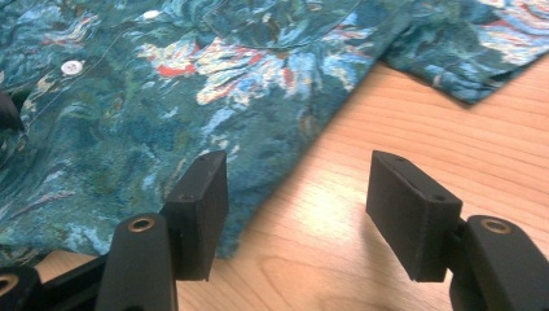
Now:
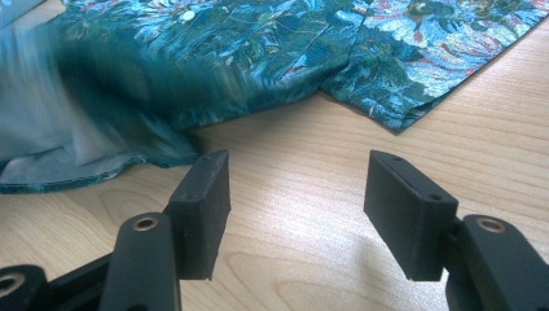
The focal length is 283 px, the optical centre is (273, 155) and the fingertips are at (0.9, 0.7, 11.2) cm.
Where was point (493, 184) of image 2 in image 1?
out of view
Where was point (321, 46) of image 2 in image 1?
[374, 4]
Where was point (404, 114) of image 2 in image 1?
[481, 83]
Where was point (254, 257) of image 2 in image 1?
[293, 263]
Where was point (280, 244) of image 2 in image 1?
[326, 251]
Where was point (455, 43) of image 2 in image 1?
[538, 3]
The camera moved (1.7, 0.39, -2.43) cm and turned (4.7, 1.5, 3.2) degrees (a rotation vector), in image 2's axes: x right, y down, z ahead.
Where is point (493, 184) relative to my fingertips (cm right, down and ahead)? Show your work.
Match in image 1: out of view, so can't triangulate
Depth by eye ≈ 13.1 cm
Right of the camera = (x - centre x) × depth / focal length = (493 - 273) × 13.1 / 283 = 10.2 cm
Down from the camera = (y - centre y) × depth / focal length = (184 - 155) × 13.1 / 283 = 1.3 cm
Offset = (right, down, depth) - fingertips = (10.2, 1.3, 13.1) - (0.9, 0.7, 11.2) = (9.3, 0.6, 1.9) cm
Between the fingers? no
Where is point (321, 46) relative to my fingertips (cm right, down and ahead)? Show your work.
Match in image 1: (374, 4)
Lens distortion: small
Corrected for the turn = (374, 4) rotated by (-4.7, -1.5, -3.2) degrees = (354, 29)
Shift in x = 354 - 321 = 33 px
Pixels from centre = 354 - 273 = 81 px
Depth = (focal length × move right - pixels from centre × move ahead) / shift = (283 × 1.7 - 81 × (-2.43)) / 33 = (481.1 - (-196.83)) / 33 = 677.93 / 33 = 20.5 cm
Right of the camera = (x - centre x) × depth / focal length = (321 - 273) × 20.5 / 283 = 3.5 cm
Down from the camera = (y - centre y) × depth / focal length = (46 - 155) × 20.5 / 283 = -7.9 cm
Offset = (right, down, depth) - fingertips = (3.5, -7.9, 20.5) - (0.9, 0.7, 11.2) = (2.6, -8.6, 9.3) cm
Between the fingers? no
